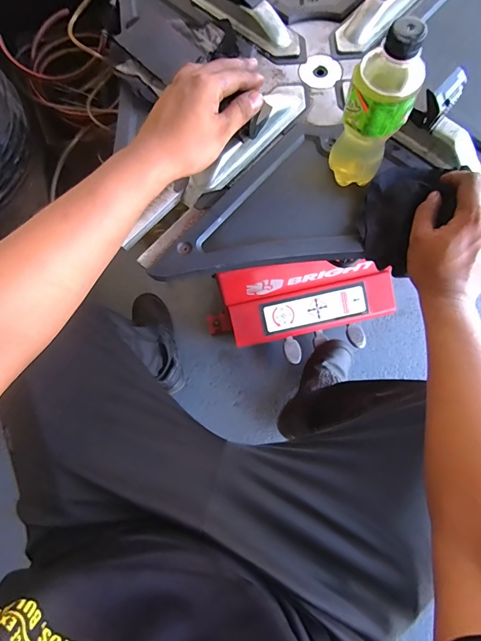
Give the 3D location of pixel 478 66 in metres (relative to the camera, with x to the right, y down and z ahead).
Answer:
(0.311, -0.332, 0.458)

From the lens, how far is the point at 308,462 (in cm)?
45.3

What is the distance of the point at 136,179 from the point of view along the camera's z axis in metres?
0.315

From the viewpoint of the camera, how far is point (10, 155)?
0.944m

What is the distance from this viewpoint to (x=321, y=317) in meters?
0.803

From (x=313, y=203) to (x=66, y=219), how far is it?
10.81 inches

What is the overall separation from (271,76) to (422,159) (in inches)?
9.07

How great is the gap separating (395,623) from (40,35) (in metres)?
1.478

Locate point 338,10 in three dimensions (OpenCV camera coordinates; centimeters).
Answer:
(13.9, -44.0, 49.7)

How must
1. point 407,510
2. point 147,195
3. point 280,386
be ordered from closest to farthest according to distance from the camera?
point 147,195 → point 407,510 → point 280,386

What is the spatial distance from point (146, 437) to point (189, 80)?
40.7cm

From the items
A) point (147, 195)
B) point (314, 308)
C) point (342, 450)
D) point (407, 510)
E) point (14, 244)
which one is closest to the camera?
point (14, 244)

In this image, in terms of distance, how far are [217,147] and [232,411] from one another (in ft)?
2.531

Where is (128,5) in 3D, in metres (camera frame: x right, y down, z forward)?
(-0.160, -0.448, 0.497)

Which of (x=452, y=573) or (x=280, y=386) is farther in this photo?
(x=280, y=386)

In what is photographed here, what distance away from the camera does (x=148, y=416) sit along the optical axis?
46.9 cm

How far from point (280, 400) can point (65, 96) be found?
41.82 inches

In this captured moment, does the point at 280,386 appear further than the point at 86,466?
Yes

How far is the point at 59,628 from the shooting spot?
0.722ft

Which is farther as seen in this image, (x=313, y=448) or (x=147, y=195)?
(x=313, y=448)

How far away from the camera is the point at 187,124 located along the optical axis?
0.320 metres

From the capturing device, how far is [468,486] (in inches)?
10.44

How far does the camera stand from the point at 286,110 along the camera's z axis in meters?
0.445
